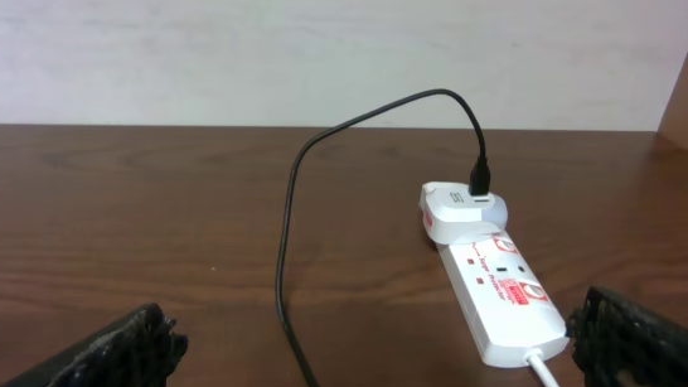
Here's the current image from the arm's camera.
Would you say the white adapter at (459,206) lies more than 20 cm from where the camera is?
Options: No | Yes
Yes
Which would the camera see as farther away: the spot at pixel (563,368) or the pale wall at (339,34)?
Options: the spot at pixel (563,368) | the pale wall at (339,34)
the pale wall at (339,34)
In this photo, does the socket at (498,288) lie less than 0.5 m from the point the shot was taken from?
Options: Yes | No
Yes
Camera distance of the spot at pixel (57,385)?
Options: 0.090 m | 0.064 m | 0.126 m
0.064 m
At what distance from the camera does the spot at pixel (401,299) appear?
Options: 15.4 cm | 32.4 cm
32.4 cm
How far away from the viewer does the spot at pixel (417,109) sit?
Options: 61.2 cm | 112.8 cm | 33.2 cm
61.2 cm
